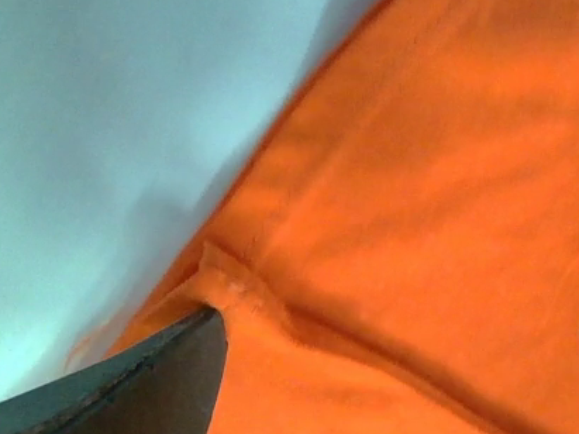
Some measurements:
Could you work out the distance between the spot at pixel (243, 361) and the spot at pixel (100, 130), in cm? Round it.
7 cm.
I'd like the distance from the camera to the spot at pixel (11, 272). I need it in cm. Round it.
15 cm.
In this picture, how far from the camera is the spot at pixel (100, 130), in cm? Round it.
15 cm.
